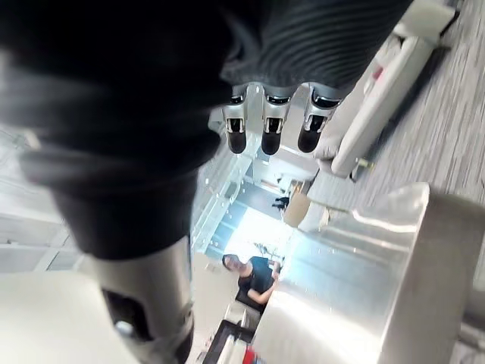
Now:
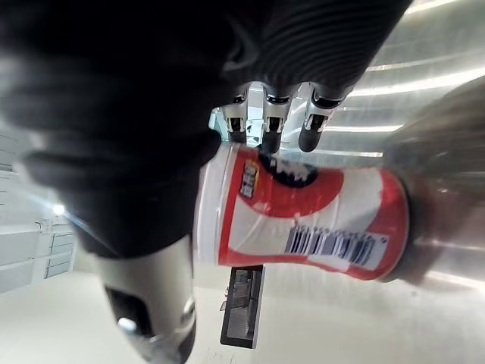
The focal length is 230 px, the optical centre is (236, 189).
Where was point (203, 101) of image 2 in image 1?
on the gripper
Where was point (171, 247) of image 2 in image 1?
on the gripper
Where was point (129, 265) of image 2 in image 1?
on the gripper
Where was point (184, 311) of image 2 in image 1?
on the gripper
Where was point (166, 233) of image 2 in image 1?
on the gripper
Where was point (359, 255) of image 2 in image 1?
out of view
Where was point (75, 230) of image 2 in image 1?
on the gripper
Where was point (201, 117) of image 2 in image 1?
on the gripper
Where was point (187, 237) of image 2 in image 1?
on the gripper
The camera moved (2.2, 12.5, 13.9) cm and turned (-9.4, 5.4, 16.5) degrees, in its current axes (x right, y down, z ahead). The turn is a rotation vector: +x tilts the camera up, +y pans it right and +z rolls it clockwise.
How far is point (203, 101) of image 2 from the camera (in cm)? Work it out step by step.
In image 1: it moves with the camera, so can't triangulate
Depth: about 5.8 cm
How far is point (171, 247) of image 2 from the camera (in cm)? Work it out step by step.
In image 1: it moves with the camera, so can't triangulate
Depth: about 7.0 cm
